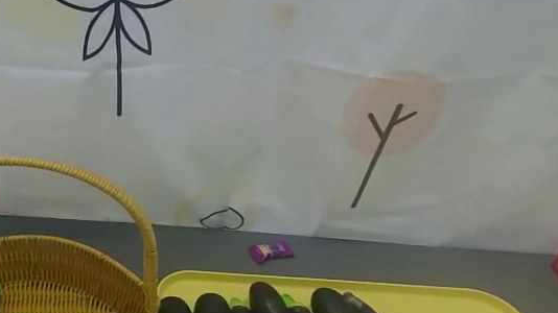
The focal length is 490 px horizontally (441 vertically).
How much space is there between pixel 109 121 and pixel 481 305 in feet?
1.649

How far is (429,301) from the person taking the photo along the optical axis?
647 mm

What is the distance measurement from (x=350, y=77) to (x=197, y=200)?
0.882 feet

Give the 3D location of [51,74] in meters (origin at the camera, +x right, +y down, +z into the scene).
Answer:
(-0.248, -0.105, 0.512)

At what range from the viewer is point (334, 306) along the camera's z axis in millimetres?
602

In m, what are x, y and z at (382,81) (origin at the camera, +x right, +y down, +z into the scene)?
(0.106, -0.090, 0.607)

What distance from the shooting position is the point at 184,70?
567mm

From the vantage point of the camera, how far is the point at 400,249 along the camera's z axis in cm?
78.8

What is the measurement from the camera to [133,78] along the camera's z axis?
1.816ft

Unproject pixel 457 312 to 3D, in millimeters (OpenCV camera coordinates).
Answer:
(199, 203, 639)

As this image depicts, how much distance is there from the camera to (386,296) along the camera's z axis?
639 millimetres

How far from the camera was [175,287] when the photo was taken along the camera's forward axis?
590 mm

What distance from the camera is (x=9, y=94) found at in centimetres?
51.5

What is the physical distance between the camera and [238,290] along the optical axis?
1.975 feet
